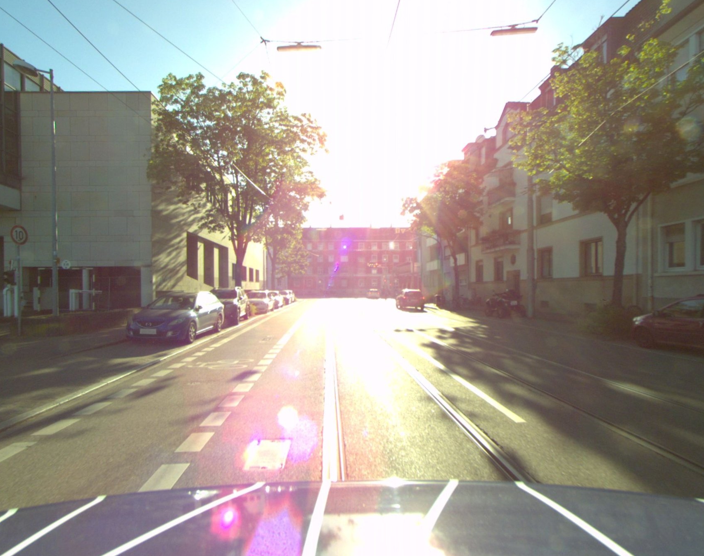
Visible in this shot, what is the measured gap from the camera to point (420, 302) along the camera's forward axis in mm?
26182

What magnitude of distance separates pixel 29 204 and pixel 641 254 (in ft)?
92.7

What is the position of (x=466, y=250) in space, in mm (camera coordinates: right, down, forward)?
(10793, -2553, 37026)

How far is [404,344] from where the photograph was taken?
11.0 meters

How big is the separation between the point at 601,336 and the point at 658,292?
4228mm

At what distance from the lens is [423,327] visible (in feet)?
51.3

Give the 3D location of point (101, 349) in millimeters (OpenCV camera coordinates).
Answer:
(-6667, 1908, 9433)

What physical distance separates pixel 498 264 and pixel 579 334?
1542 cm

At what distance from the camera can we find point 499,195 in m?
26.2

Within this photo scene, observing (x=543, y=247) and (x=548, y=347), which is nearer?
(x=548, y=347)

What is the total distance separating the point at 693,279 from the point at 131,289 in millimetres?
33232

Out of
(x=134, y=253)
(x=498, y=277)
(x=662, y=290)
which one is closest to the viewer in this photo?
(x=662, y=290)

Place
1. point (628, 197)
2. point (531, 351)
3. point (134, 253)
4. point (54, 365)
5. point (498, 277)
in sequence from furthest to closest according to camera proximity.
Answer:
point (498, 277) → point (134, 253) → point (628, 197) → point (531, 351) → point (54, 365)

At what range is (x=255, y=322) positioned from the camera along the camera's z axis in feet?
59.3

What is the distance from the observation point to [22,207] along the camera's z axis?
18.5 metres

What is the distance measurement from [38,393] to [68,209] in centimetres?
1696

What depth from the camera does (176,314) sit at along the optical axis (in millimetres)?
10808

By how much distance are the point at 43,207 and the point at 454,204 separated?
24.1m

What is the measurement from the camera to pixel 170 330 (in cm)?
993

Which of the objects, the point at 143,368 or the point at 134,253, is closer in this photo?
the point at 143,368

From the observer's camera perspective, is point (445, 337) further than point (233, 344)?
Yes

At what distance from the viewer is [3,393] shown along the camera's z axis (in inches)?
221

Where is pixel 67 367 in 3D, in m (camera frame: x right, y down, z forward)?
(-6.12, 1.92, 7.58)
